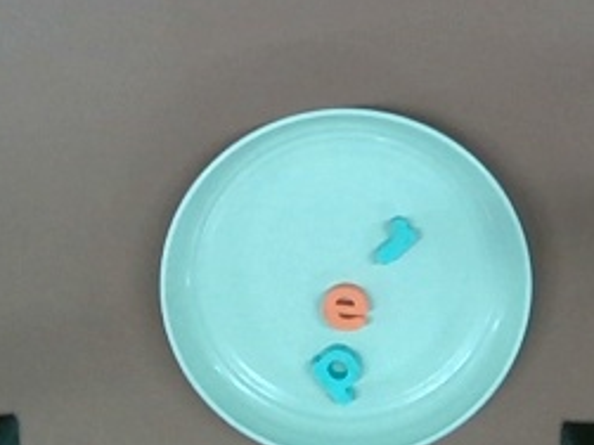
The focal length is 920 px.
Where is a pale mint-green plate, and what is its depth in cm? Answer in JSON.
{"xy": [292, 209], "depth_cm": 50.2}
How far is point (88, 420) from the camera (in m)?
0.526
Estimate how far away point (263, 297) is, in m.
0.510
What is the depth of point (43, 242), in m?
0.510
